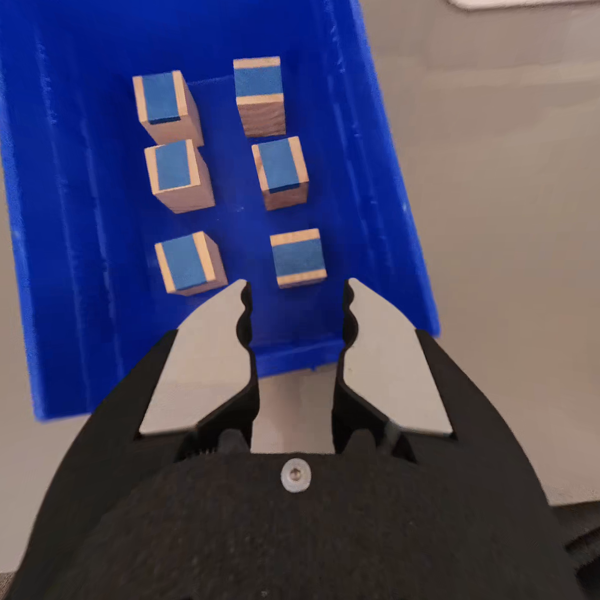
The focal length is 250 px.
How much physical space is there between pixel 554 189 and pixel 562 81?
11.4 cm

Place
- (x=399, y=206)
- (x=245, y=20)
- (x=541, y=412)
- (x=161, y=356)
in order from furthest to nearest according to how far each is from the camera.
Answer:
(x=541, y=412), (x=245, y=20), (x=399, y=206), (x=161, y=356)

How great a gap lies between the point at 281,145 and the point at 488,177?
204 millimetres

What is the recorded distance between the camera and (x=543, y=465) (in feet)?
0.748

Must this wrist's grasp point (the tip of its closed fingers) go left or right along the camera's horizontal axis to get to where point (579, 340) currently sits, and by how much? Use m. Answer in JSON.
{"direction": "right", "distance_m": 0.263}

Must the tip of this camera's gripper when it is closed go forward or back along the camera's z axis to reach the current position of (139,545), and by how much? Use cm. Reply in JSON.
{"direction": "back", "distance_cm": 10.3}

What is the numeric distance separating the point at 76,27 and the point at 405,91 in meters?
0.282

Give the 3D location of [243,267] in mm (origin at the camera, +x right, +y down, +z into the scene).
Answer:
(-52, -30, 235)

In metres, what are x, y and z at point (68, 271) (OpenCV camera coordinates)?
(-0.143, -0.018, 0.155)

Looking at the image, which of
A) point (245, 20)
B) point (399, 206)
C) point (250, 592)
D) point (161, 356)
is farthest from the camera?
point (245, 20)

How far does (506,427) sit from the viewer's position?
0.200 ft

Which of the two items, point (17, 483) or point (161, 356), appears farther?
point (17, 483)

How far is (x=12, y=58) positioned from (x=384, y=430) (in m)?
0.271

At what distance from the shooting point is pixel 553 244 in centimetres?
24.2

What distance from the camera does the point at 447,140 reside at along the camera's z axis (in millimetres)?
248

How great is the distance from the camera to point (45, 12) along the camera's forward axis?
0.577ft

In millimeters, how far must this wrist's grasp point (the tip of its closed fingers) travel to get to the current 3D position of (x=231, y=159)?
171

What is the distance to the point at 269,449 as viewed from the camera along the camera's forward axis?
0.742 feet

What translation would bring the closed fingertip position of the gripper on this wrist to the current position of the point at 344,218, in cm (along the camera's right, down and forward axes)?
(4.1, -6.3, 8.2)

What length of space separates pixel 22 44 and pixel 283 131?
0.579 ft

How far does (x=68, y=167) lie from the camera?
169 mm

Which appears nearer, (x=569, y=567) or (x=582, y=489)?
(x=569, y=567)

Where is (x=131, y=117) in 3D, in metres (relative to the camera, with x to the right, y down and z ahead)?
(-0.162, -0.176, 0.243)

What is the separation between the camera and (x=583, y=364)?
0.769 ft

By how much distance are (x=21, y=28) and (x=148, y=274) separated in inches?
6.58

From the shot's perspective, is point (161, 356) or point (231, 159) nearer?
point (161, 356)

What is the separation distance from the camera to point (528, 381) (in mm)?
233
